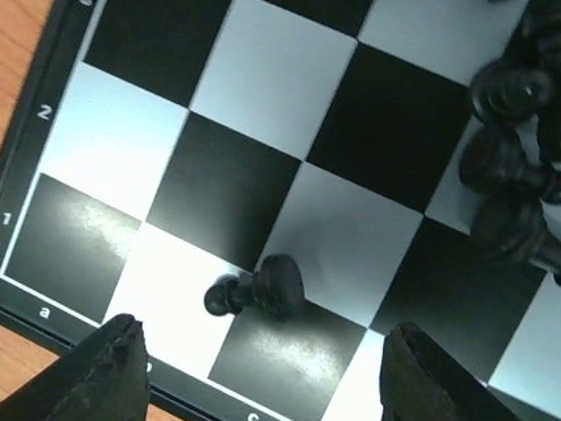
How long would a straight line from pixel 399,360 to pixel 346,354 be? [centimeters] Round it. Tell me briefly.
5 cm

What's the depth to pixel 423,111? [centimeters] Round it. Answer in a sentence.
Its depth is about 12 cm.

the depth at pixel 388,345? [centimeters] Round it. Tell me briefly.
Roughly 9 cm from the viewpoint.

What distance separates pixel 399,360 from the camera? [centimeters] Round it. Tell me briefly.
Maybe 9 cm.

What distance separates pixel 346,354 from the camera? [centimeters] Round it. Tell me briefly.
13 cm from the camera.

